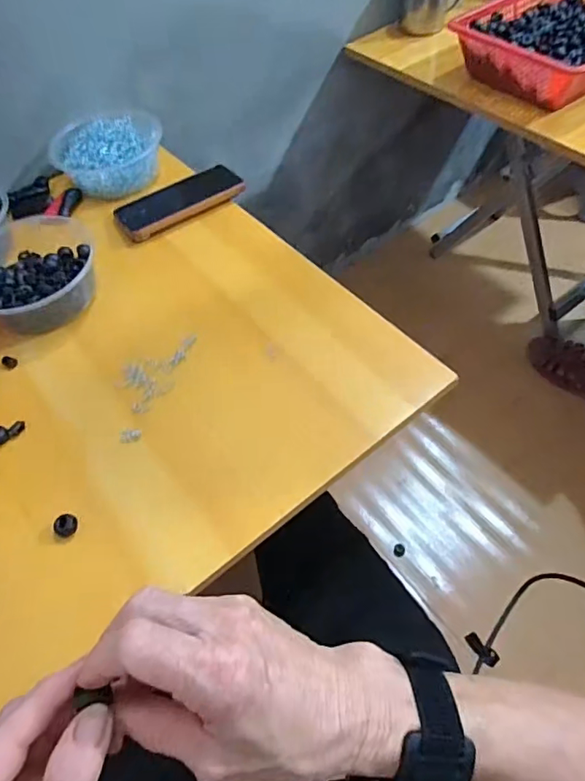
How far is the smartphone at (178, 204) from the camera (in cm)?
67.3
